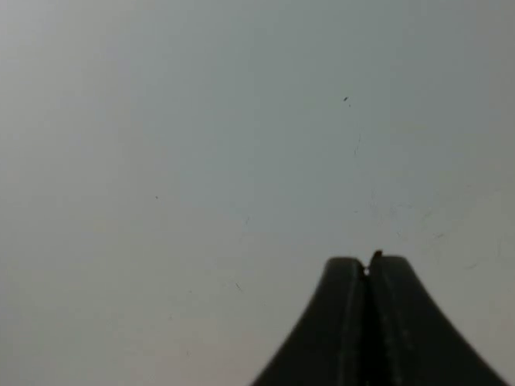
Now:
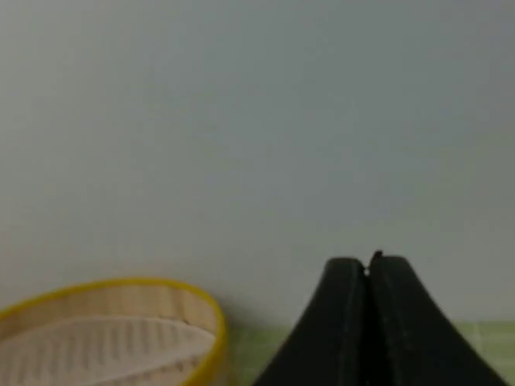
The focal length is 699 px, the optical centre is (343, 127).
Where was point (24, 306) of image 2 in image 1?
out of view
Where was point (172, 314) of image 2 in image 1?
out of view
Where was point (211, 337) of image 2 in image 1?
out of view
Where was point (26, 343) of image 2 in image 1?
out of view
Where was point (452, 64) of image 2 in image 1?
out of view
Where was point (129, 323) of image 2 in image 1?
out of view
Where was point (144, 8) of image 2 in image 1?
[360, 137]
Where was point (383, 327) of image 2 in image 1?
on the gripper
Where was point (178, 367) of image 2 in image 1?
out of view
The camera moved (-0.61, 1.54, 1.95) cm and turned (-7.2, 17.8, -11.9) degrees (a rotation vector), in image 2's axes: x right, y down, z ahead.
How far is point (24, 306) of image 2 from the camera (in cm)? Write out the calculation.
Same point in image 1: out of view, so can't triangulate
Estimated depth ≈ 68.8 cm
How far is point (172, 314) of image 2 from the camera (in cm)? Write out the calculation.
Same point in image 1: out of view, so can't triangulate
Estimated depth ≈ 70.7 cm
